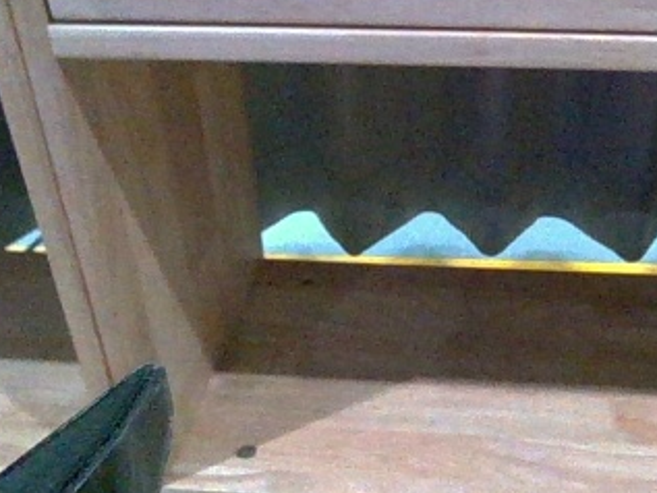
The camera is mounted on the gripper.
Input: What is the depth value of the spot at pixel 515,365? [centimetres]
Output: 71.6
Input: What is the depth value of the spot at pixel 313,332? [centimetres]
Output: 76.9
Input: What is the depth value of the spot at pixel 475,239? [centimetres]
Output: 82.3
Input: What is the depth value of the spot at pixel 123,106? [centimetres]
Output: 50.8
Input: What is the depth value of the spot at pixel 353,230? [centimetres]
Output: 84.1
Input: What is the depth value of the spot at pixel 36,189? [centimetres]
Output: 49.5
